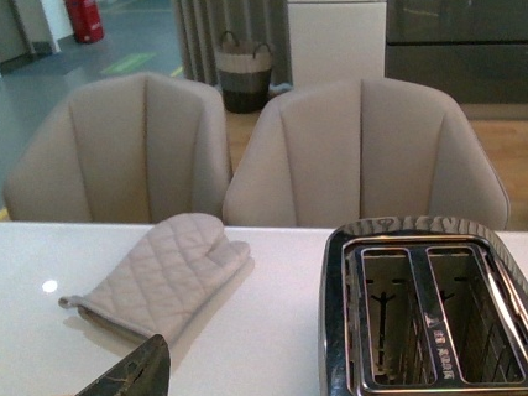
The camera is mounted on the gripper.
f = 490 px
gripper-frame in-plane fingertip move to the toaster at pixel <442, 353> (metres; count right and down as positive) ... [0.06, 0.15]
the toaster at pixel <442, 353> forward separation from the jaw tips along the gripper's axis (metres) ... 0.16
